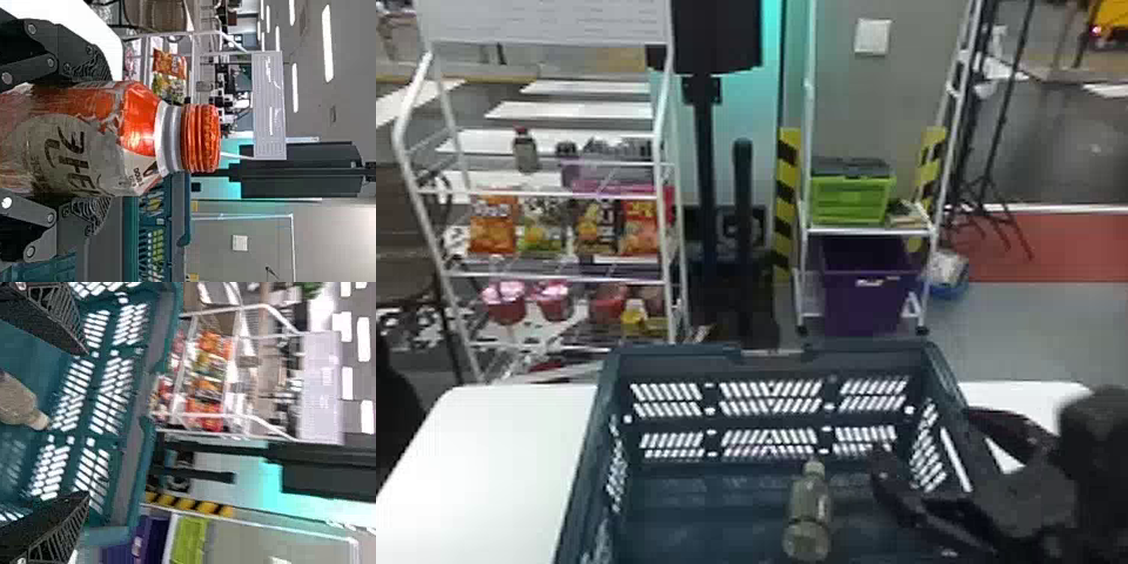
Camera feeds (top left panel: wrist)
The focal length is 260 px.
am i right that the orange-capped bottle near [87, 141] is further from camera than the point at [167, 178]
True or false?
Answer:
False.
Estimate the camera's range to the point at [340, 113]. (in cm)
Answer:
355.5
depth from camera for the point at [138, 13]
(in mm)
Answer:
2070
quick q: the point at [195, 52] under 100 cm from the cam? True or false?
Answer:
False.
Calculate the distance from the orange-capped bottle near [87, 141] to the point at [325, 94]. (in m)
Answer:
4.738
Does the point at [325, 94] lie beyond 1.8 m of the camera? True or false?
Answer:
True.
